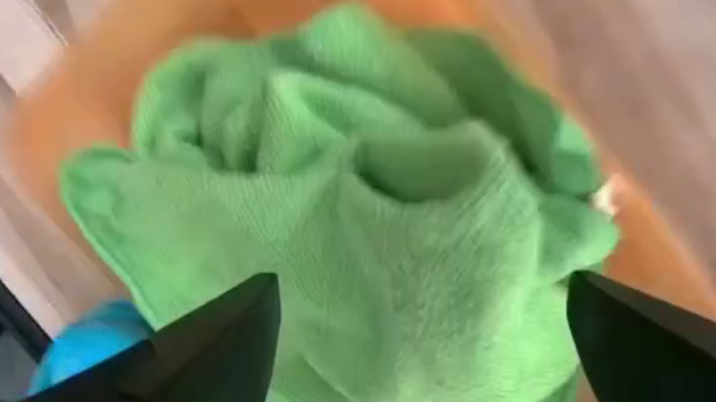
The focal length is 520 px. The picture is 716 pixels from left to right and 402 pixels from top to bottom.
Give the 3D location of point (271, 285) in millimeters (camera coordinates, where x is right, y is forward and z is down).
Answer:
(-17, 103, 17)

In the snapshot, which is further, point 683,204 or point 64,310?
point 64,310

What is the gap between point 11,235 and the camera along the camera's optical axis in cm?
32.1

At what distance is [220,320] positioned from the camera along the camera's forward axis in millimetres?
83

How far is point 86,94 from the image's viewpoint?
11.19 inches

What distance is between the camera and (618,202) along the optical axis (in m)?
0.245

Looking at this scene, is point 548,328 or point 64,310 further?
point 64,310

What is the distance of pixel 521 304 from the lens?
0.166 metres

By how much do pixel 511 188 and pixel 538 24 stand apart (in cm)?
11.8

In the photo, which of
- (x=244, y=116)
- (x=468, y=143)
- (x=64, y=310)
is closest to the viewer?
(x=468, y=143)

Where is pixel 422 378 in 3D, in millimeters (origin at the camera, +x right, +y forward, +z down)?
(22, 177, 61)

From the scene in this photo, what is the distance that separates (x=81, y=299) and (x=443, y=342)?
25.1 centimetres

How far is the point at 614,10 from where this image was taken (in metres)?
0.223

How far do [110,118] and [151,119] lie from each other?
7.8cm

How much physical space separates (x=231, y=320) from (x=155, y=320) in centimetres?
14.7

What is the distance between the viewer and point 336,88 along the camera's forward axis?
0.196 meters

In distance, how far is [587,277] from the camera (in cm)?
10.0

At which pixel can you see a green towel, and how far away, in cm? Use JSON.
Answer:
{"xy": [389, 239], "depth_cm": 15.9}
